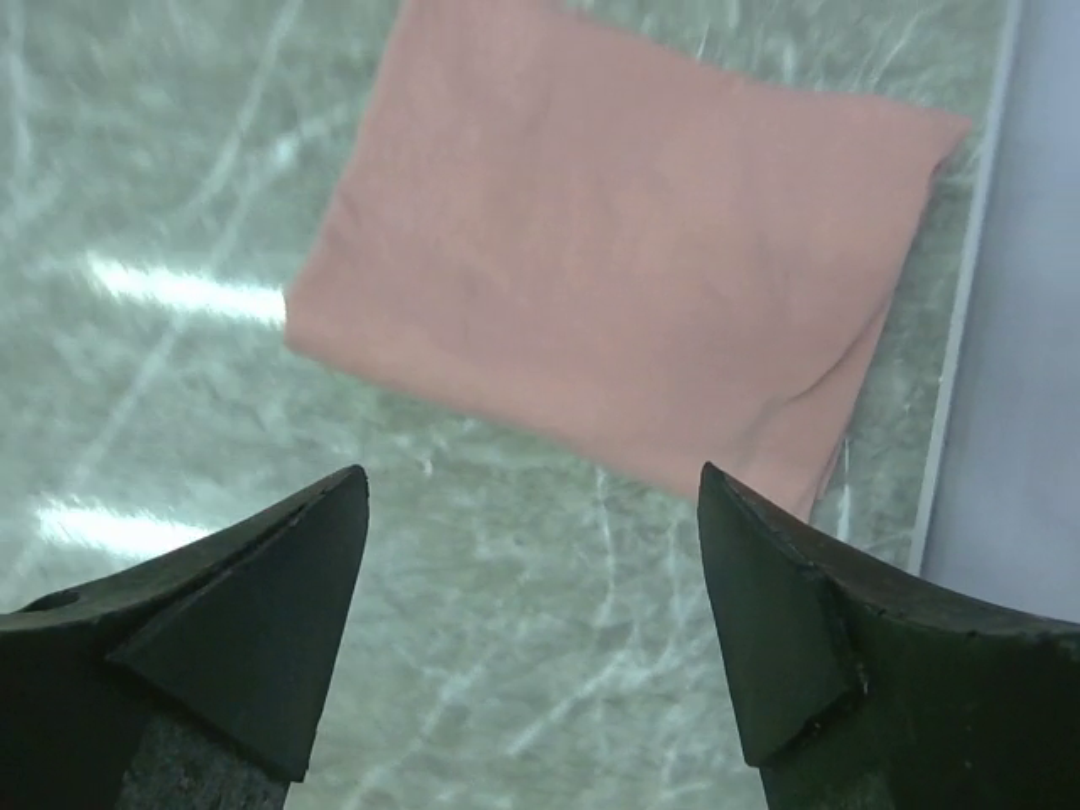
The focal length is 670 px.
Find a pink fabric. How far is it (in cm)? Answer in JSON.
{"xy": [620, 248], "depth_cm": 32.4}
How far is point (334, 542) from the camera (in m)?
0.127
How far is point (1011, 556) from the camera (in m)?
0.310
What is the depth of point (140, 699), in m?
0.069
